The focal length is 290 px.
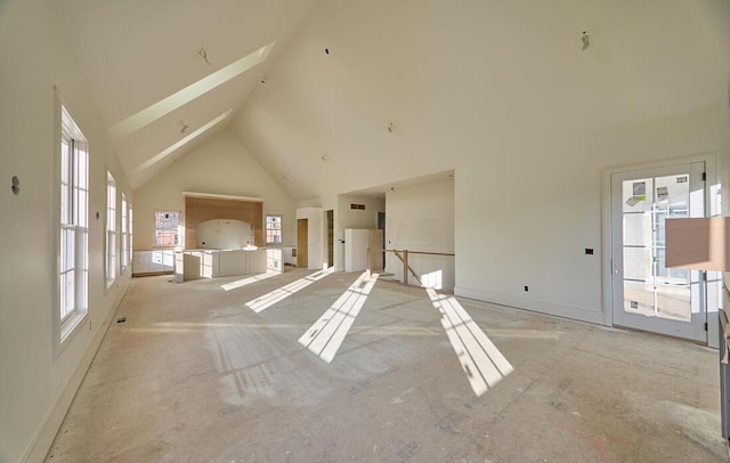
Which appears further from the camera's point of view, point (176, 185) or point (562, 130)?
point (176, 185)

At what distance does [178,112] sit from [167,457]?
5.03 metres

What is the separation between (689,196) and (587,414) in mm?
3158

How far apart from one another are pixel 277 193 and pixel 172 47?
8902 mm

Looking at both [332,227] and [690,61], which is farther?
[332,227]

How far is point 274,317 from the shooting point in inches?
182

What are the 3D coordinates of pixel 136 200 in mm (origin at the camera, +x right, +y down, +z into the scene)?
(-7039, -965, 8984)

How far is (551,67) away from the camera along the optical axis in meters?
3.73

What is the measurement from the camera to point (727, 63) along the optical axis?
9.12 ft

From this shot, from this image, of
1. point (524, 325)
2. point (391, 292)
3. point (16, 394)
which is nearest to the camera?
point (16, 394)

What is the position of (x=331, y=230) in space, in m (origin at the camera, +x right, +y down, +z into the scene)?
(-1.23, -0.02, 10.66)

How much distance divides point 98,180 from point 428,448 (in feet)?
14.9

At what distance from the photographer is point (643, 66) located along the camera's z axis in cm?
327

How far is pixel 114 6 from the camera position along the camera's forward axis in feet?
7.04

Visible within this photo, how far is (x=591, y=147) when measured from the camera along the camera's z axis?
418 cm

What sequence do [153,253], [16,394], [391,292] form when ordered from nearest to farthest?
[16,394] < [391,292] < [153,253]

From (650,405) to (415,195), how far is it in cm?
639

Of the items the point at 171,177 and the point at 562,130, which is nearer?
the point at 562,130

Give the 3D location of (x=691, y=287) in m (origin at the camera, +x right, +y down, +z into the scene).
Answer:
(3.91, 0.68, 3.49)

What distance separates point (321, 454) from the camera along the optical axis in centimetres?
176

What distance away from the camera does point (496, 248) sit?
5363 mm

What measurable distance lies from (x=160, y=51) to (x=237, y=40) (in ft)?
4.18

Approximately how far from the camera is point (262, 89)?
23.9 ft
